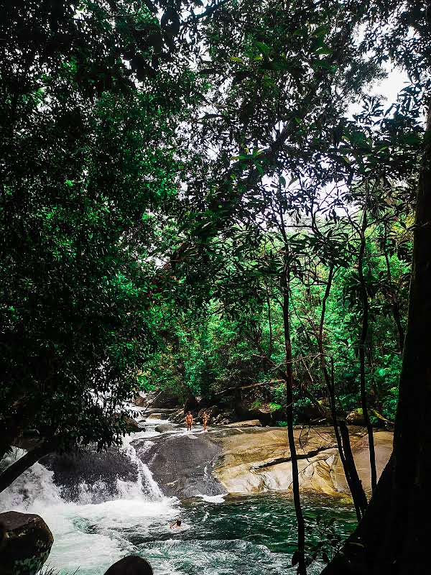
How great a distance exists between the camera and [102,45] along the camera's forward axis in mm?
3018

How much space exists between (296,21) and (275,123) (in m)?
0.90

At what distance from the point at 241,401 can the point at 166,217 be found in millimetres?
16822

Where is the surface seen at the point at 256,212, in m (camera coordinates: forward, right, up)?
(3.82, 0.43, 0.78)

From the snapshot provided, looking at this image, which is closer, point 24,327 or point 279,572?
point 24,327

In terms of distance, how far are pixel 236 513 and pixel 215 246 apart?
33.1 feet

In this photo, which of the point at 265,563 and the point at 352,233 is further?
the point at 265,563

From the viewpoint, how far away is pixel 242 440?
16.1 metres

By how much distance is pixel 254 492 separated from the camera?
40.2ft

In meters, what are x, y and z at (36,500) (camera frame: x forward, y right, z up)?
(11.62, -5.68, -6.77)

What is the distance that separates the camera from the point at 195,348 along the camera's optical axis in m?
22.0

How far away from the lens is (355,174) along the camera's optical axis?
364 centimetres

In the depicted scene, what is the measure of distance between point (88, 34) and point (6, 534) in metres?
8.25

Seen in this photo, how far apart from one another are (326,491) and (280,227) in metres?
10.8

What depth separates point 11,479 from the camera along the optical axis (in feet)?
23.7

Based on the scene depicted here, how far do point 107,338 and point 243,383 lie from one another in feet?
63.4

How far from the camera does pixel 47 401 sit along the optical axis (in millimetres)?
5324

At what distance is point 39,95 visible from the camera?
189 inches

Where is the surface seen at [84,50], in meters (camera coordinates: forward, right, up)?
(2.88, -1.03, 1.87)

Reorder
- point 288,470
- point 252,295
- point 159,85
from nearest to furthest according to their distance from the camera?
point 252,295 → point 159,85 → point 288,470

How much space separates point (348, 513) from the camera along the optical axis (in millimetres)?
9898

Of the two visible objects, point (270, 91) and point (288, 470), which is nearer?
point (270, 91)

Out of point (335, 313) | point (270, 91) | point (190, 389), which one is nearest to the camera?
point (270, 91)
